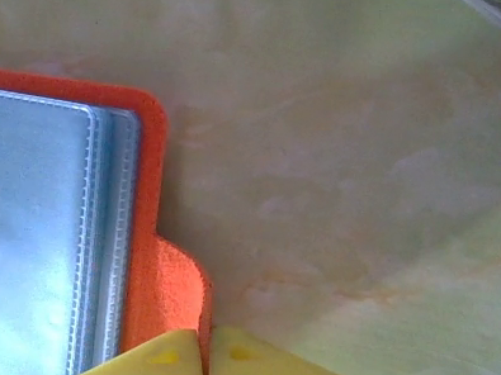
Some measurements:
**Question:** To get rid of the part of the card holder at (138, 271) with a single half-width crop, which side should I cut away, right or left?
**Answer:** Left.

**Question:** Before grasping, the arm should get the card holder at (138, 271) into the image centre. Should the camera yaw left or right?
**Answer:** Left.

